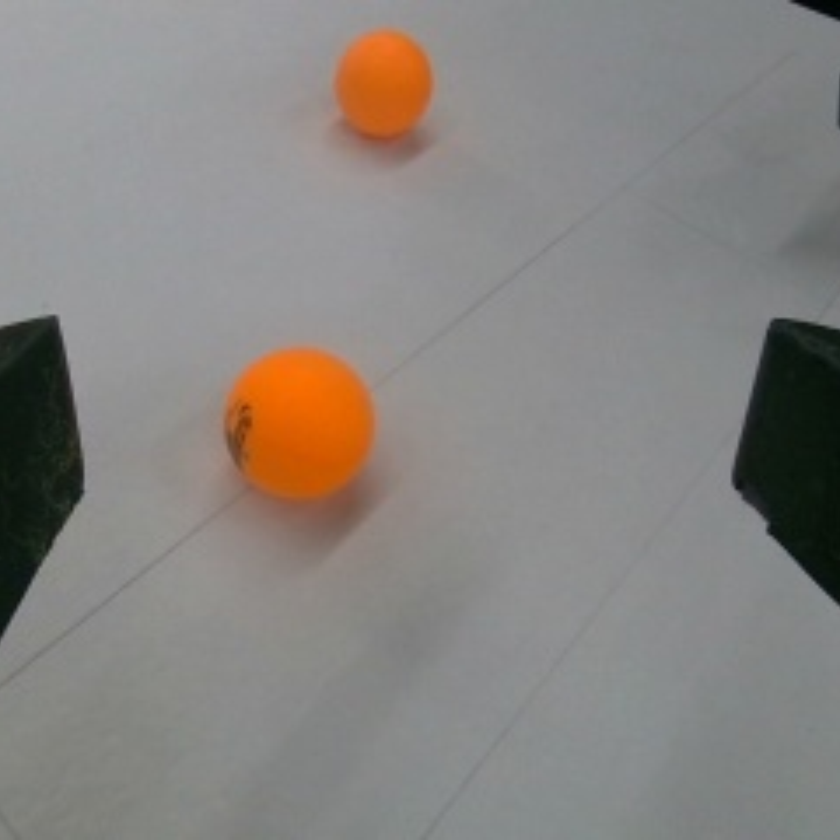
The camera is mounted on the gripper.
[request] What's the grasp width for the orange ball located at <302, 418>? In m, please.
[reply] I'd put it at 0.038m.
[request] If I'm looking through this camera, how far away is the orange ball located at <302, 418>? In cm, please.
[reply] Approximately 18.5cm.
